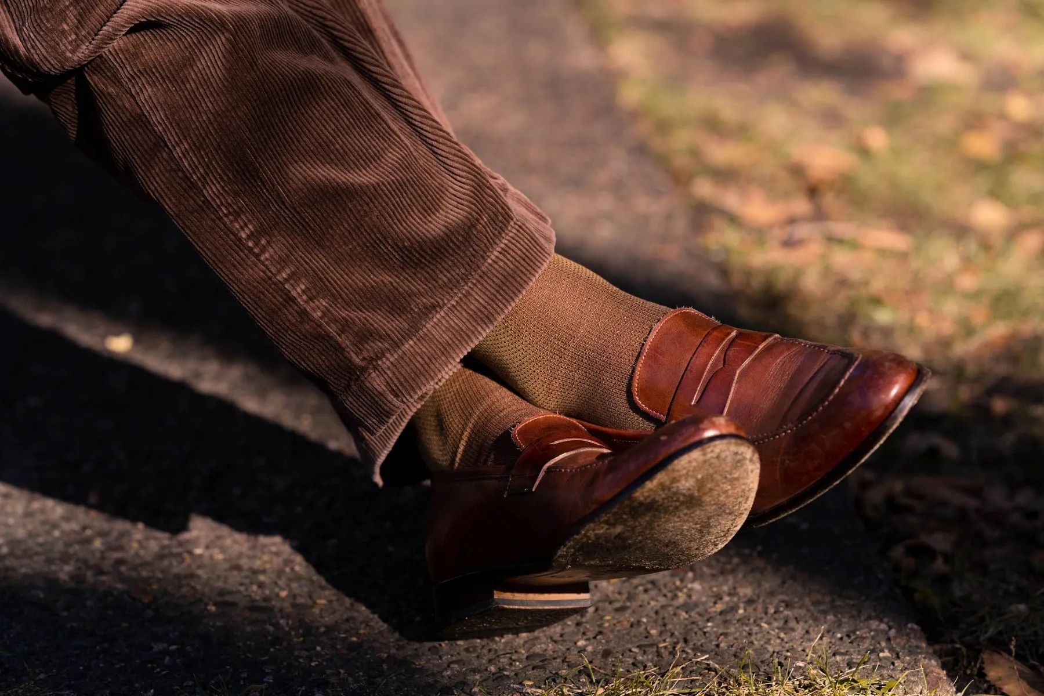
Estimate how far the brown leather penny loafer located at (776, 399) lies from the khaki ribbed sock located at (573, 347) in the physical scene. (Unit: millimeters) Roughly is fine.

138

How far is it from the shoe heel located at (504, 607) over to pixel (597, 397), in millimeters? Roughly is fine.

143

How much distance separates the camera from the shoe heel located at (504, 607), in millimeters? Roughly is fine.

899

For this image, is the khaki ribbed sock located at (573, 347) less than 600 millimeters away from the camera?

No.

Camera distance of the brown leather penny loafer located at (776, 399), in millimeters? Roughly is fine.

884

